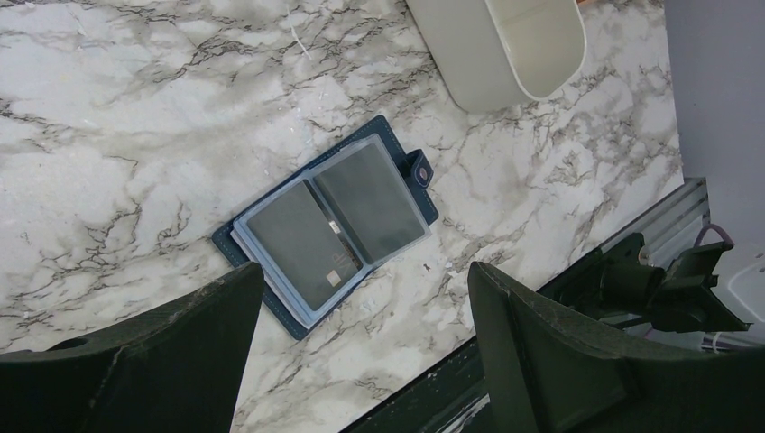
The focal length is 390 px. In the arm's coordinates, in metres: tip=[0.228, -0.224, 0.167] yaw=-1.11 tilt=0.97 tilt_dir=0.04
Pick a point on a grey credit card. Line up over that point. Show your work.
Grey credit card: pixel (290, 227)
Where the gripper would land: (267, 245)
Gap right in the image ≈ 0.016 m
Gap up in the image ≈ 0.012 m
Image right, in the arm's axes = (cos(yaw), sin(yaw)) = (cos(-1.11), sin(-1.11)) = (0.445, -0.896)
Image up, in the arm's axes = (-sin(yaw), cos(yaw)) = (0.896, 0.445)
Move = gap right * image right + gap up * image up = 0.016 * (0.445, -0.896) + 0.012 * (0.896, 0.445) = (0.018, -0.009) m
Target = tip + move = (0.228, -0.224) + (0.018, -0.009) = (0.246, -0.233) m
Distance to move = sqrt(0.018^2 + (-0.009)^2) = 0.02012 m
Already lined up (within 0.02 m)? 0.02012 >= 0.02, so no
